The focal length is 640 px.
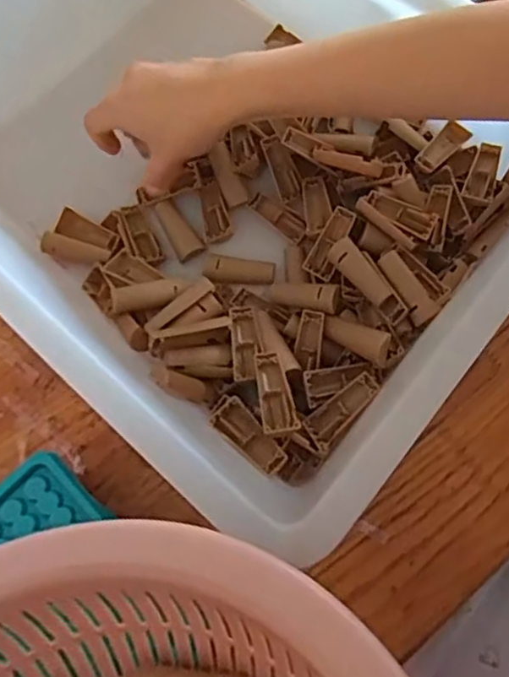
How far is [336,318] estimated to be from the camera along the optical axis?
424 mm

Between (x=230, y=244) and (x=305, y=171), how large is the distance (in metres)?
0.077

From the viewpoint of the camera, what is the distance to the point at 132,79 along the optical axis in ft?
1.317

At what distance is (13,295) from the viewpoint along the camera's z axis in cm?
36.0

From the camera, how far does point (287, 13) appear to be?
1.568 feet

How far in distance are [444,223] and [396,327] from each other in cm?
8.1

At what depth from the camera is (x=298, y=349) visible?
429 mm

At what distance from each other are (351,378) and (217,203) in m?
0.162

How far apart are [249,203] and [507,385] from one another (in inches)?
8.76

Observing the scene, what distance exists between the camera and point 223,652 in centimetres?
30.5

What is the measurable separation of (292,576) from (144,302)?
0.754 ft

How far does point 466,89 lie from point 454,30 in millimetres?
33

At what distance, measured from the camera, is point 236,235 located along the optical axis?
473 millimetres

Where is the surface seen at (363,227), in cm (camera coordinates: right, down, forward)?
(7.6, -7.8, 43.1)

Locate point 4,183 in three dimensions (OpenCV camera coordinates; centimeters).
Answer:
(-18.7, -12.4, 50.8)

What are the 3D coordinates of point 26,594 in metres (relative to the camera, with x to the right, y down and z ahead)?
(-0.083, 0.091, 0.289)

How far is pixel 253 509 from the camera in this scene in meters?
0.319

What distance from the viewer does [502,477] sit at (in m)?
0.426
